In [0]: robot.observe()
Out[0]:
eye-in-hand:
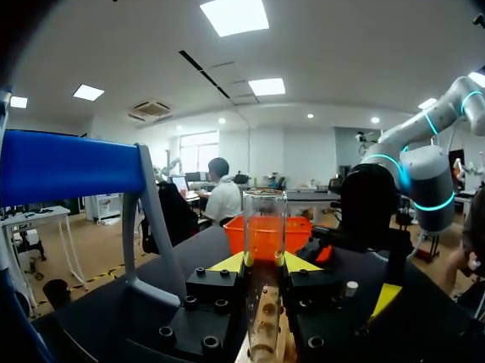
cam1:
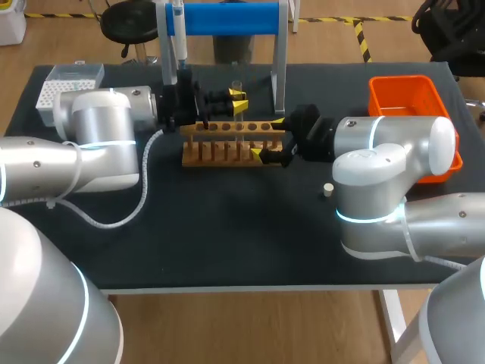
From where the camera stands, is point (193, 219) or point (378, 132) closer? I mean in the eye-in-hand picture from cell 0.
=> Point (193, 219) is nearer the lens.
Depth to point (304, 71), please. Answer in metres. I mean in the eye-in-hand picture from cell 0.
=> Its depth is about 2.32 m.
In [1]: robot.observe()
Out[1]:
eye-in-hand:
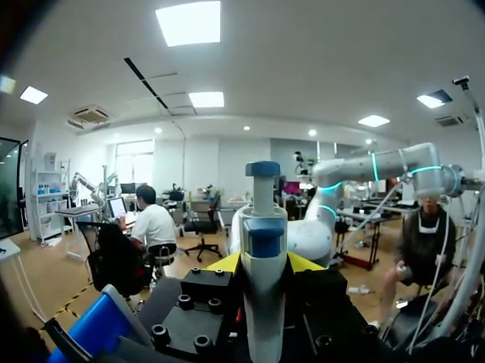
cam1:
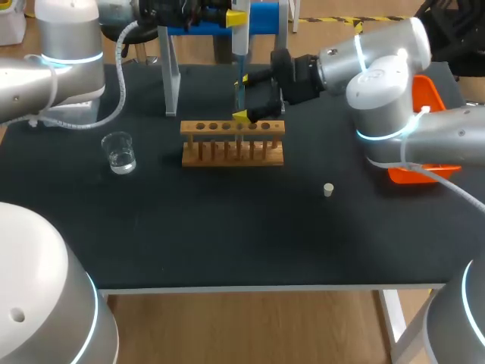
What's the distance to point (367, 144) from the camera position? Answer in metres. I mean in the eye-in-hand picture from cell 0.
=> Roughly 1.87 m from the viewpoint.
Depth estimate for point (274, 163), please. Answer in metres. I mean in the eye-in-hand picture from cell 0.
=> Depth: 5.18 m.
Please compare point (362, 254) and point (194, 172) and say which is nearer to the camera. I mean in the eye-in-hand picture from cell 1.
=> I'd say point (362, 254).
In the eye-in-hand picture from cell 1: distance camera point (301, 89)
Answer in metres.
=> It's about 2.55 m away.
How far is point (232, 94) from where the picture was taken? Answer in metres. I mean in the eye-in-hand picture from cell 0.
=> About 3.34 m.
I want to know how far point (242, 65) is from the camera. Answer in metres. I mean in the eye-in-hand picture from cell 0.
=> Depth: 2.29 m.
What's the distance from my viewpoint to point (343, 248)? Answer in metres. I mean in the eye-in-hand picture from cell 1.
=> 2.65 m.
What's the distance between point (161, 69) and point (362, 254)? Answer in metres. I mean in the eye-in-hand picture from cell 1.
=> It comes to 4.06 m.
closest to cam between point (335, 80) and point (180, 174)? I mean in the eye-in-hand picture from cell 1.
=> The closer one is point (335, 80).
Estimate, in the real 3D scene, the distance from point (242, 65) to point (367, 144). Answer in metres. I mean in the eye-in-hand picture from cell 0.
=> Straight line: 2.09 m.
